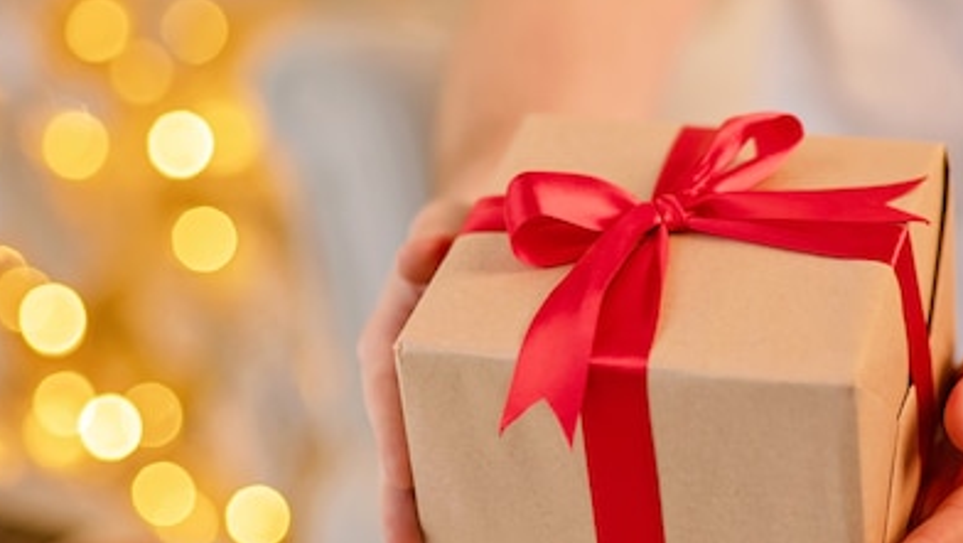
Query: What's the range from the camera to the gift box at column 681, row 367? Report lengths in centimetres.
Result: 98.3 centimetres
